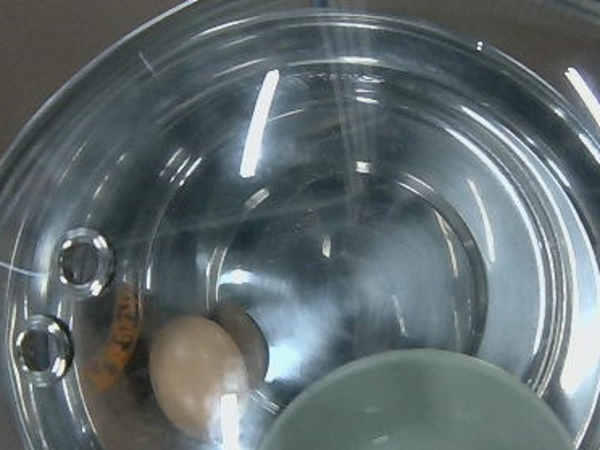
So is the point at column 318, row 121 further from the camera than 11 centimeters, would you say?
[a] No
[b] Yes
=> [b]
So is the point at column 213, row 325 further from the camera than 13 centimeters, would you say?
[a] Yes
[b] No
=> [a]
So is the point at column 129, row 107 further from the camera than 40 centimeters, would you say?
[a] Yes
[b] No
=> [b]
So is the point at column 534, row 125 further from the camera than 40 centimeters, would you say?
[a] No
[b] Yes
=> [a]
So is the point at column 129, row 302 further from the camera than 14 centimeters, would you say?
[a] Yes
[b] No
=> [a]
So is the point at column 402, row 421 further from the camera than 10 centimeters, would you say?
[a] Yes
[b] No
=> [a]
